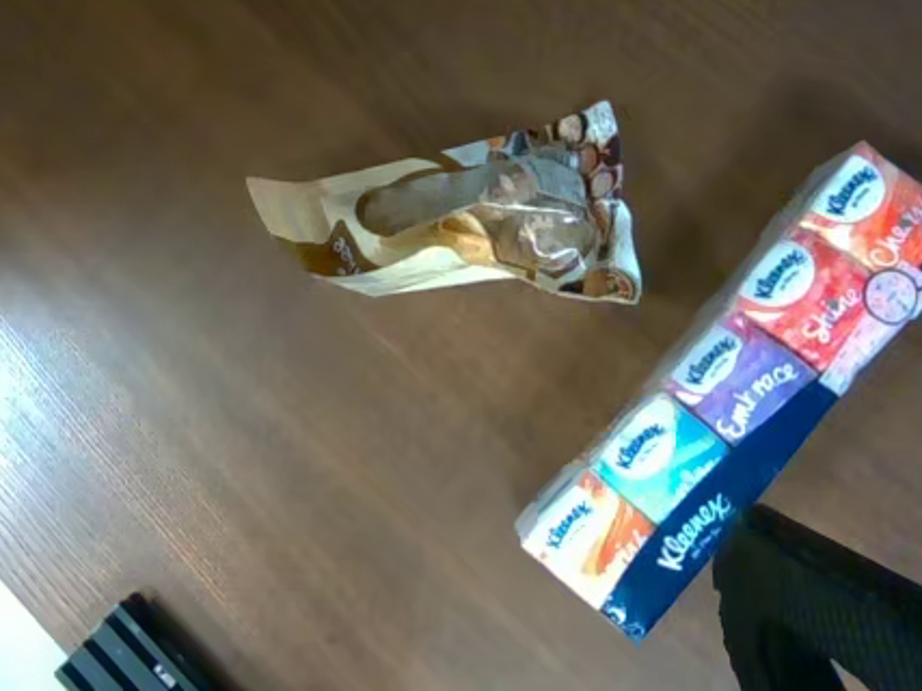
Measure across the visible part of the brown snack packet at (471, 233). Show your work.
Physical span ≈ 17.6 cm
Endpoints: (306, 269), (623, 201)
Span in the image = √((623 - 306)² + (269 - 201)²) = 324 px
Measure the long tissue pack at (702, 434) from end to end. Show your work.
Physical span ≈ 26.3 cm
Endpoints: (570, 588), (918, 184)
Span in the image = √((918 - 570)² + (588 - 184)²) = 533 px
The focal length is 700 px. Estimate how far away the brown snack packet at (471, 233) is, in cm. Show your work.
Depth = focal length · physical span / span in the image = 700 · 17.6 / 324 = 38.0 cm
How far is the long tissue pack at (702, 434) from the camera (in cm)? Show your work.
Depth = focal length · physical span / span in the image = 700 · 26.3 / 533 = 34.5 cm
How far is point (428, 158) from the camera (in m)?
0.432
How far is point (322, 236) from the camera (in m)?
0.409
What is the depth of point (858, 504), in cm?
38.5
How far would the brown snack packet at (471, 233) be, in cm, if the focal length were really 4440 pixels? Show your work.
Depth = focal length · physical span / span in the image = 4440 · 17.6 / 324 = 241.2 cm
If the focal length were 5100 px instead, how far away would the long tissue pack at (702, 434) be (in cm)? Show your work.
Depth = focal length · physical span / span in the image = 5100 · 26.3 / 533 = 251.7 cm
